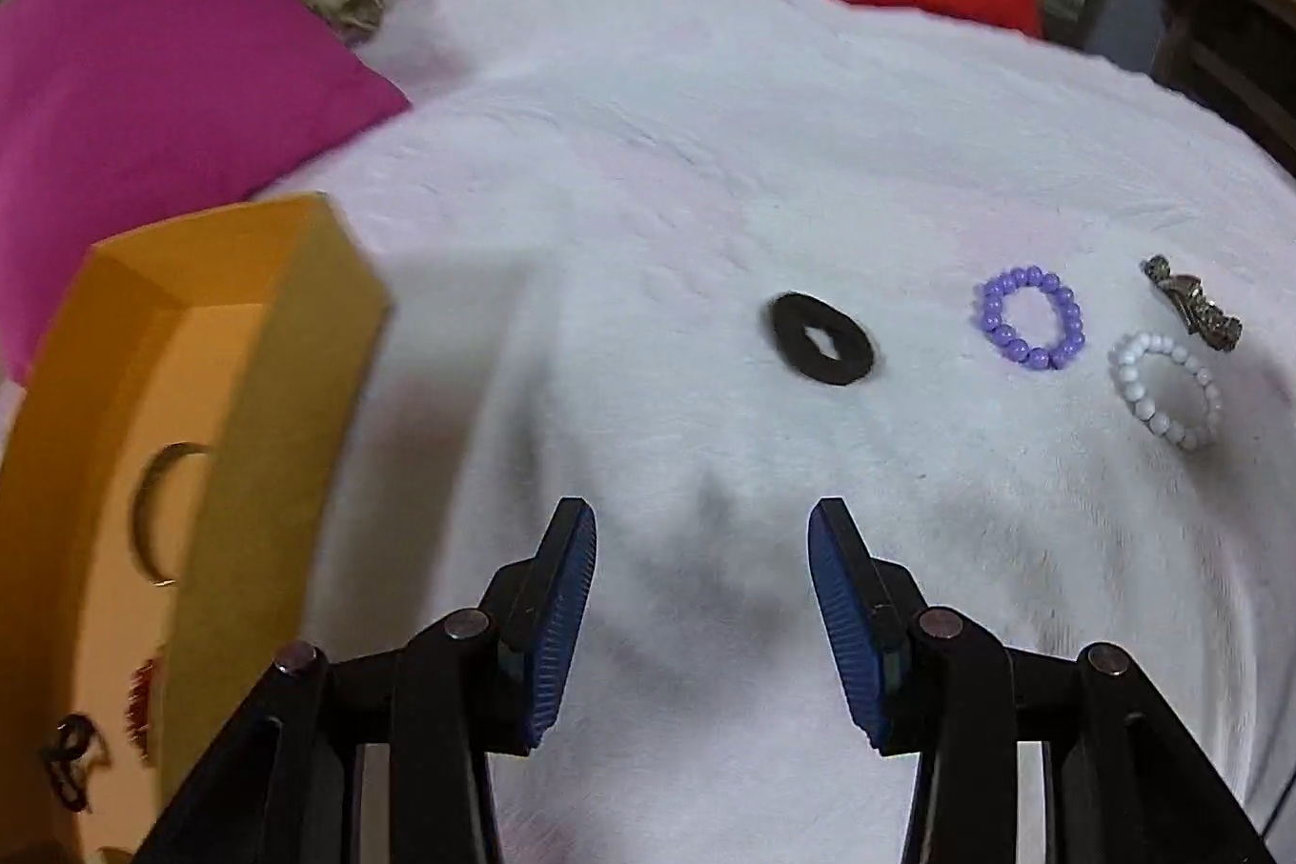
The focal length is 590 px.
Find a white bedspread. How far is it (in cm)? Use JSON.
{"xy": [647, 138], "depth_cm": 31.7}
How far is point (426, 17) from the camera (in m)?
0.435
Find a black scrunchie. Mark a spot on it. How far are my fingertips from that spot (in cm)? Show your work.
Where the fingertips would meet: pixel (695, 516), depth ≈ 13.1 cm
Black scrunchie: pixel (795, 314), depth ≈ 23.4 cm
Ahead = object depth - fingertip depth = 23.4 - 13.1 = 10.3 cm
Right of the fingertips ≈ 4.0 cm
Down from the fingertips ≈ -5.5 cm
Straight-line distance = √(ahead² + right² + down²) = √(10.3² + 4.0² + (-5.5)²) = 12.3 cm
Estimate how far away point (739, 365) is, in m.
0.221
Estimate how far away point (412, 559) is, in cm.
16.7
